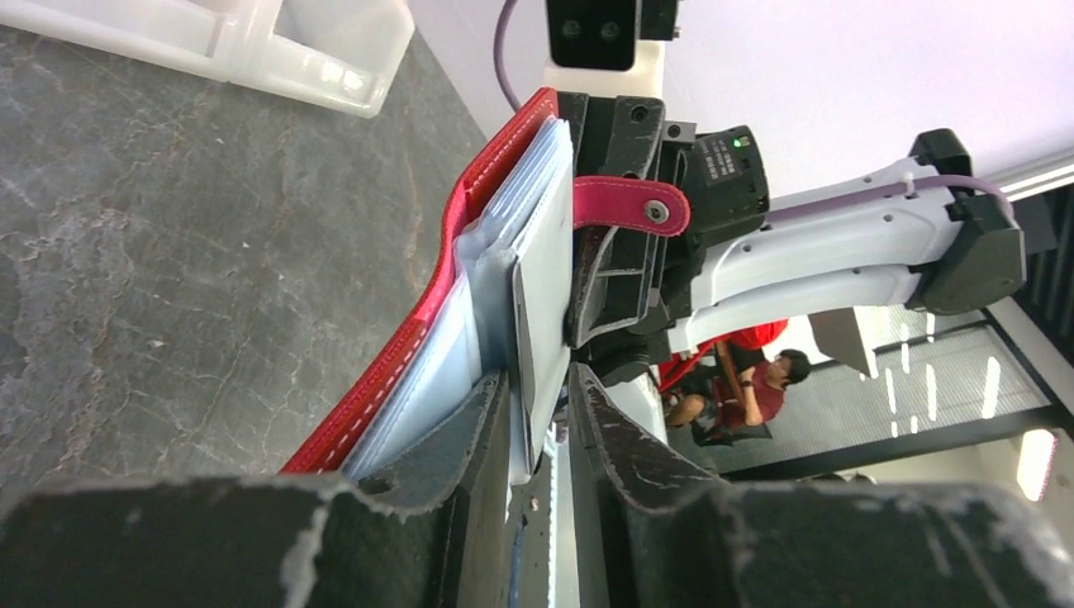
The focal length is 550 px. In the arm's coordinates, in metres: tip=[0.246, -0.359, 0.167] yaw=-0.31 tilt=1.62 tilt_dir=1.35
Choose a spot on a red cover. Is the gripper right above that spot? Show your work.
Red cover: pixel (322, 452)
Where the gripper would land: (174, 503)
Offset right in the image: about -0.051 m (as if seen from straight overhead; perspective puts the point's pixel right of the landing spot)
Offset up in the image: about -0.046 m (as if seen from straight overhead; perspective puts the point's pixel above the landing spot)
Image right, in the arm's axes = (cos(yaw), sin(yaw)) = (cos(-0.31), sin(-0.31)) = (0.952, -0.305)
Image up, in the arm's axes = (-sin(yaw), cos(yaw)) = (0.305, 0.952)
Move = offset right * image right + offset up * image up = -0.051 * (0.952, -0.305) + (-0.046) * (0.305, 0.952) = (-0.063, -0.028) m
New position = tip + move = (0.246, -0.359) + (-0.063, -0.028) = (0.183, -0.387) m
Distance to move = sqrt((-0.063)^2 + (-0.028)^2) = 0.069 m
Lined up (within 0.02 m)? 0.069 >= 0.02, so no
